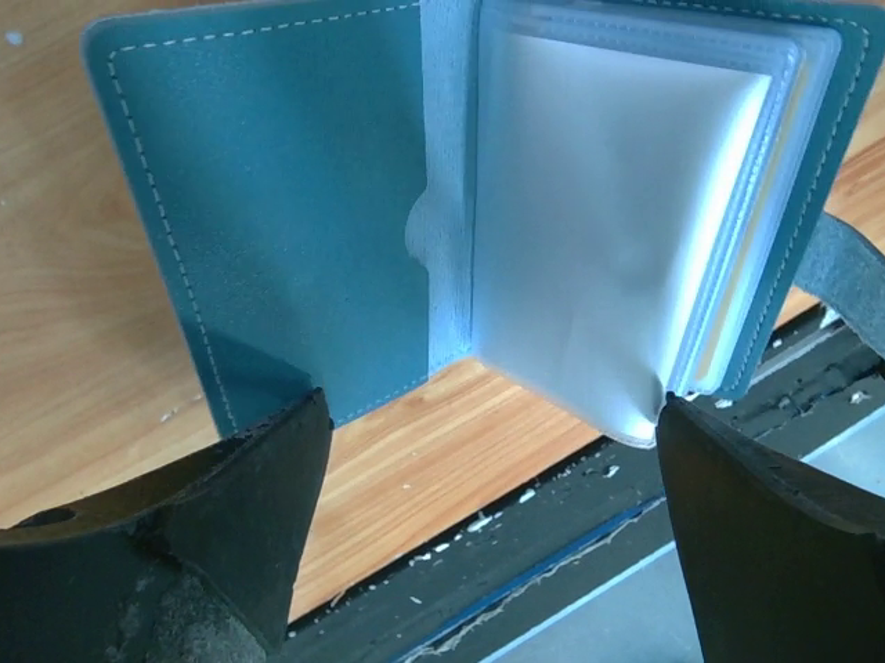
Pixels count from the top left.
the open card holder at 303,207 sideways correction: Left by 0.038 meters.
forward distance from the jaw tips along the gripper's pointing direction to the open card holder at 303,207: 0.014 meters.
